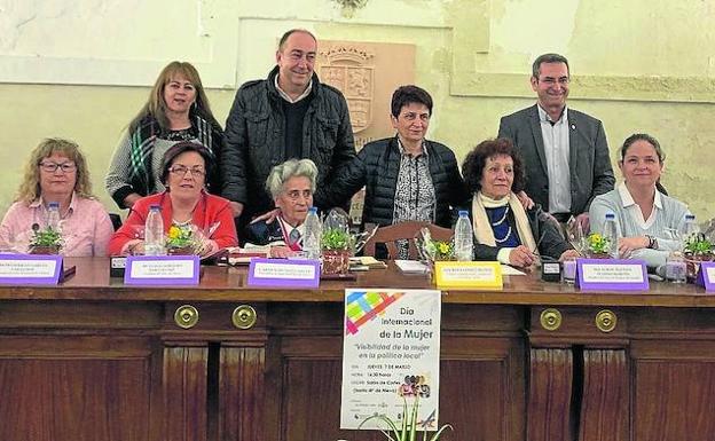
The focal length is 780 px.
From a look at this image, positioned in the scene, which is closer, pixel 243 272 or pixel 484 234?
pixel 243 272

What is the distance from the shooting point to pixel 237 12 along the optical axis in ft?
16.1

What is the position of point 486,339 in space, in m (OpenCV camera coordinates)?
(0.38, 0.35, 2.31)

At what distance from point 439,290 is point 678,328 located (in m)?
0.73

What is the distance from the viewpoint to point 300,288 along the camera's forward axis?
219 cm

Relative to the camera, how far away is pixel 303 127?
3709 mm

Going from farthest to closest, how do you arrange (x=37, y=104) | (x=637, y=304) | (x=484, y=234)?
1. (x=37, y=104)
2. (x=484, y=234)
3. (x=637, y=304)

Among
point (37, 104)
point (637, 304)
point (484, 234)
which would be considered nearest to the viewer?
point (637, 304)

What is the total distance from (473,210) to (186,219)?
118 centimetres

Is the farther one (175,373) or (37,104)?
(37,104)

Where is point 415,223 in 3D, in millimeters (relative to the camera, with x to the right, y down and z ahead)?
(240, 14, 3225)

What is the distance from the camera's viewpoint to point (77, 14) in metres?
4.87

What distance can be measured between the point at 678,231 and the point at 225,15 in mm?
3121

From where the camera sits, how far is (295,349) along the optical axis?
7.50 feet

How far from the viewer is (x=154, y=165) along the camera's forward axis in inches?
140

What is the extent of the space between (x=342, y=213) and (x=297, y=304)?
2.08ft

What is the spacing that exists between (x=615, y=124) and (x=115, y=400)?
4.04 metres

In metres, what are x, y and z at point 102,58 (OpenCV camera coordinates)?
(-1.60, -1.01, 4.88)

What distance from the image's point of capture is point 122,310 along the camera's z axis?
88.0 inches

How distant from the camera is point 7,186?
4.95 meters

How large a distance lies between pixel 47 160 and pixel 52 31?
205 centimetres

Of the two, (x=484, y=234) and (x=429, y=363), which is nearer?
(x=429, y=363)

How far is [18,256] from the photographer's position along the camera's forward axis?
2.23 meters
